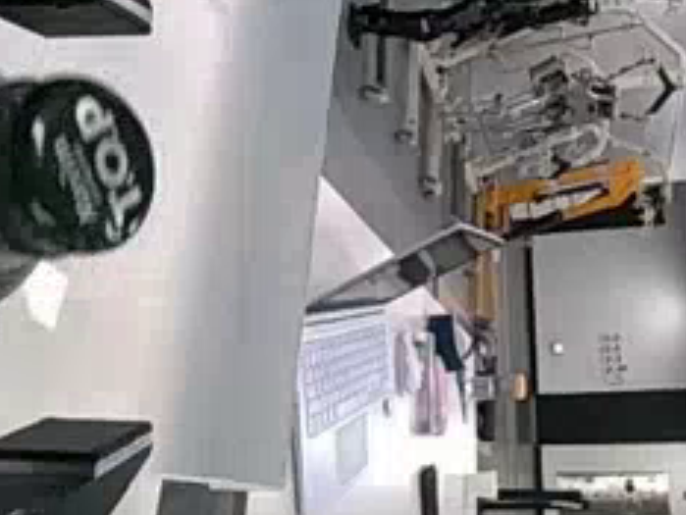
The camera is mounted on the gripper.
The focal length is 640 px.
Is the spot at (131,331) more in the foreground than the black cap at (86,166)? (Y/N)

N

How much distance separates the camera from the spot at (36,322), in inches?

around 12.0 inches

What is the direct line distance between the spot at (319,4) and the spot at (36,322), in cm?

around 27.5 centimetres

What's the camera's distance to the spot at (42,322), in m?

around 0.308 metres

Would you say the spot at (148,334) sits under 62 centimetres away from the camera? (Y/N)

Y

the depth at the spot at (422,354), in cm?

around 126.7 centimetres

